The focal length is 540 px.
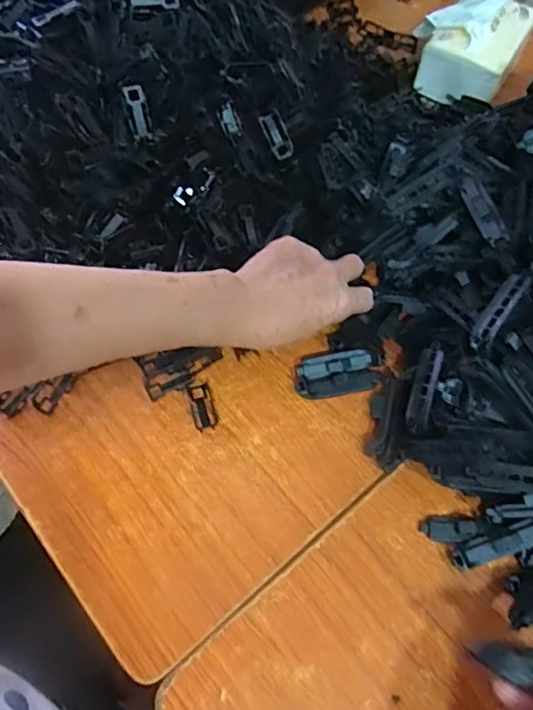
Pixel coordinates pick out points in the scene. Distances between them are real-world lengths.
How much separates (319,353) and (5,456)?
266 millimetres

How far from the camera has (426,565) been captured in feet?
1.314

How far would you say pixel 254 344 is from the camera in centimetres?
39.4

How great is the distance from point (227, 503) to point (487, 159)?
1.231 feet

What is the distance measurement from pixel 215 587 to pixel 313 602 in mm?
70

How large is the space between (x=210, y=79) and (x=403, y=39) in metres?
0.368

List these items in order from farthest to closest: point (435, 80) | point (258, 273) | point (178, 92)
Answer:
point (435, 80) → point (178, 92) → point (258, 273)

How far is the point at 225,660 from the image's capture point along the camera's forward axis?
36.5cm

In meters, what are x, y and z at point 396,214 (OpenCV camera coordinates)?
(0.114, -0.124, 0.479)

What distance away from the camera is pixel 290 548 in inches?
15.73

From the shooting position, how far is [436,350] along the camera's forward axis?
424 mm

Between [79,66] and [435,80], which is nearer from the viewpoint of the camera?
[79,66]

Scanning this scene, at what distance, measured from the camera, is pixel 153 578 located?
39.0cm

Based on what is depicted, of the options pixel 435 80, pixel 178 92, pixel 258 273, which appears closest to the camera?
pixel 258 273

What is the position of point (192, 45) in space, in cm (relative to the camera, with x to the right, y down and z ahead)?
(-6.0, -25.3, 44.6)

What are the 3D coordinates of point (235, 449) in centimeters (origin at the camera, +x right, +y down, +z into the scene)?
(-2.5, 7.5, 43.3)

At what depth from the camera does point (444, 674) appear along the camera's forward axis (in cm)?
36.8

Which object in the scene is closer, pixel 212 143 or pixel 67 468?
pixel 67 468

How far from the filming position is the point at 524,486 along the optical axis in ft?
1.253

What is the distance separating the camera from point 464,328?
0.421 meters

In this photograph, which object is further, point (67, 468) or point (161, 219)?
point (161, 219)

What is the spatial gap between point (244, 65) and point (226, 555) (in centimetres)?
38.8

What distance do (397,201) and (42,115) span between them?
304 millimetres
